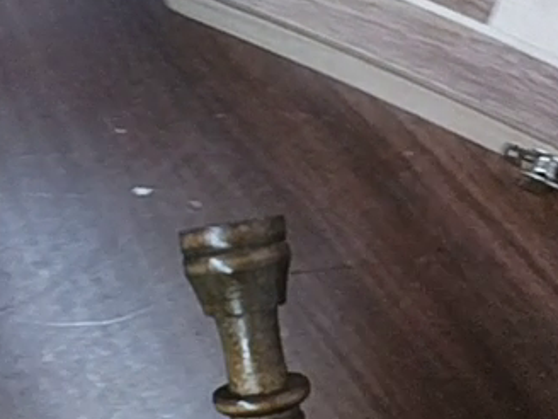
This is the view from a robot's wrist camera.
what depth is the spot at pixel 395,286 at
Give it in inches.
6.7
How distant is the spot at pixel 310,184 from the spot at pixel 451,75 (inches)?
2.2
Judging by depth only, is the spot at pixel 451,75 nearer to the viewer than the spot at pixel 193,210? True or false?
true
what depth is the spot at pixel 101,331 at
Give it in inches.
7.1
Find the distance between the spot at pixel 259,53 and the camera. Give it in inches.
7.7
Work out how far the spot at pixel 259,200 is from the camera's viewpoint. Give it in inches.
7.2
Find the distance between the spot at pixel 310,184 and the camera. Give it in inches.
7.1
